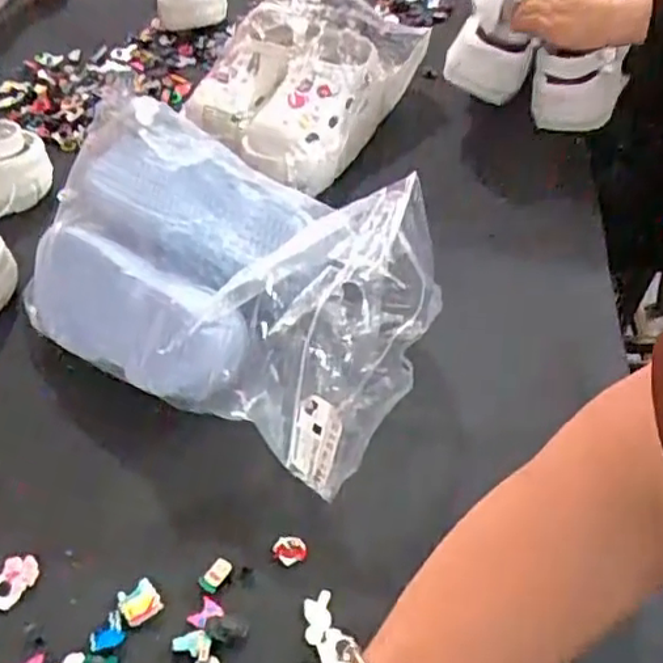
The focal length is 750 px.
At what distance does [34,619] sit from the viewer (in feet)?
1.820

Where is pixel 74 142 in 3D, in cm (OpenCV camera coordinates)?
(-35.0, -25.7, 99.7)

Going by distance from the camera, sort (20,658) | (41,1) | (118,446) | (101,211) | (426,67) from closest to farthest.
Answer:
(20,658), (118,446), (101,211), (426,67), (41,1)

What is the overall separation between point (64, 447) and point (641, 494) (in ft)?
1.576

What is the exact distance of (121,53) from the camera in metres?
1.140

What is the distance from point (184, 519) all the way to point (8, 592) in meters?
0.141

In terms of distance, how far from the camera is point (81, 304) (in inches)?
26.52

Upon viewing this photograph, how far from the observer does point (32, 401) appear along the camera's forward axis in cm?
66.9

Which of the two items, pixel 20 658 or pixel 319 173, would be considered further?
pixel 319 173

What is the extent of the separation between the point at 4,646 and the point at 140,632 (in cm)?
9.9

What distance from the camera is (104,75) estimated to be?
42.69 inches

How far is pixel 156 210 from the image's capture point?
0.700 meters

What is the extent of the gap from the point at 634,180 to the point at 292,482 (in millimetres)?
812

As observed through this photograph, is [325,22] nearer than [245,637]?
No

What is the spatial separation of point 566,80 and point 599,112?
0.081 meters

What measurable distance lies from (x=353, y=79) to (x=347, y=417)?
0.472 metres

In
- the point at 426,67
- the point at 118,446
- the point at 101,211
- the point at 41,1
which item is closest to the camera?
the point at 118,446

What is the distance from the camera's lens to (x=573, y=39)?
2.884 feet

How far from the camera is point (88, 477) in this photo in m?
0.622

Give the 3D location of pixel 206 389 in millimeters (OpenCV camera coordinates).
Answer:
(-102, 48, 609)

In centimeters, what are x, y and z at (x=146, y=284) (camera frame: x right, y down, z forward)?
(-16.3, -4.1, 65.0)

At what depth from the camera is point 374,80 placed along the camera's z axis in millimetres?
962

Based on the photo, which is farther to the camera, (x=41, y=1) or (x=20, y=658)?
(x=41, y=1)
